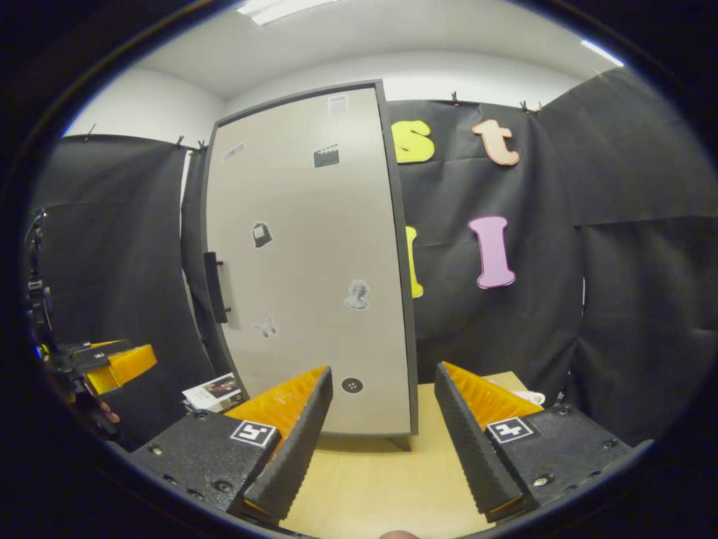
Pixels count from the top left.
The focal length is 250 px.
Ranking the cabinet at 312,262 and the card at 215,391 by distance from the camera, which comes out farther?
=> card
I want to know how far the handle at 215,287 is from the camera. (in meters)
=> 0.375
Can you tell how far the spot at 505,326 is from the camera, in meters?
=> 0.754
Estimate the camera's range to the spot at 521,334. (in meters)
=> 0.735
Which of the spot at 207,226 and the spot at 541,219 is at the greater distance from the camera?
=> spot at 541,219
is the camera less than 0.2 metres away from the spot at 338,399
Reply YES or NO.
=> NO.
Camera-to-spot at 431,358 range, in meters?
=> 0.814
